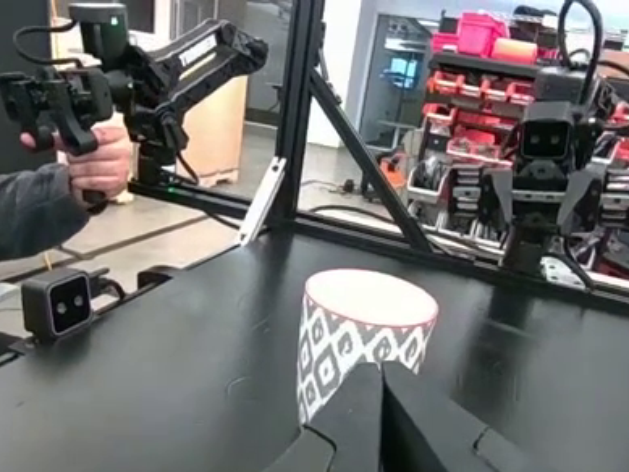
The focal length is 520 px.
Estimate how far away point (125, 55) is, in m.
0.708
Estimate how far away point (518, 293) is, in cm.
67.2
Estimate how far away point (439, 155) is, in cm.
205.9
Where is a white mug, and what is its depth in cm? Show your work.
Pixel: (356, 348)
Edge pixels: (298, 344), (423, 354)
Apparent size = √((423 − 298)² + (354 − 344)²) = 125 px
True size ≈ 7.9 cm
Depth = focal length × true size / apparent size = 520 × 7.9 / 125 = 32.9 cm
